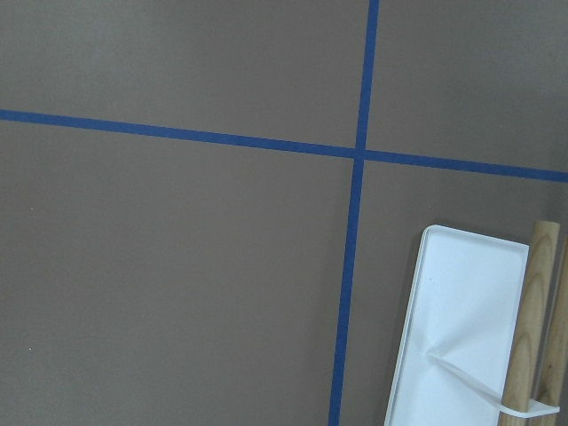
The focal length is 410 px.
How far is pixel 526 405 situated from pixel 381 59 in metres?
0.318

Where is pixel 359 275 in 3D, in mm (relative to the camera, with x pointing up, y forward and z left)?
(-57, 390, -71)

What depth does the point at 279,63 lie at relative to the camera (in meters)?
0.408

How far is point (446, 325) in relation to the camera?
0.383 m

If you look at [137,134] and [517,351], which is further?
[137,134]

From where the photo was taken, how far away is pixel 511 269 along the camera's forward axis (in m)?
0.387

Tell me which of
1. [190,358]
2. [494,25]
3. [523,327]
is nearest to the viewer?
[523,327]

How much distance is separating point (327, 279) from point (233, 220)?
0.343 feet

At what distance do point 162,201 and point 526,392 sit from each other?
32.5cm

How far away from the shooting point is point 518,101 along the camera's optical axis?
40.5 centimetres

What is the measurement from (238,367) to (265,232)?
0.421ft

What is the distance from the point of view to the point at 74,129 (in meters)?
0.401

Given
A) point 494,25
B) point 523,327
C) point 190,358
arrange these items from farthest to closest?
1. point 494,25
2. point 190,358
3. point 523,327

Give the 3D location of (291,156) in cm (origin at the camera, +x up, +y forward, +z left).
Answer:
(5.7, 40.0, -0.7)

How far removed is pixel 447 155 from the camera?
400 mm

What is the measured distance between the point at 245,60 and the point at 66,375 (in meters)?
0.344

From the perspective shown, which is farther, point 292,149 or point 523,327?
point 292,149

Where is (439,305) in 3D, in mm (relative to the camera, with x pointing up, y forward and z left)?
(-84, 385, -145)

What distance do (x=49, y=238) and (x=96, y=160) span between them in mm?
86

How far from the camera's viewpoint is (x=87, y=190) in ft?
1.301

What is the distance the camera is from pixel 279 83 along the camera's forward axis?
40.6cm

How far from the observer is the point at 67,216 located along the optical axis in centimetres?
39.4

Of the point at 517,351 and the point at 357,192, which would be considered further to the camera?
the point at 357,192
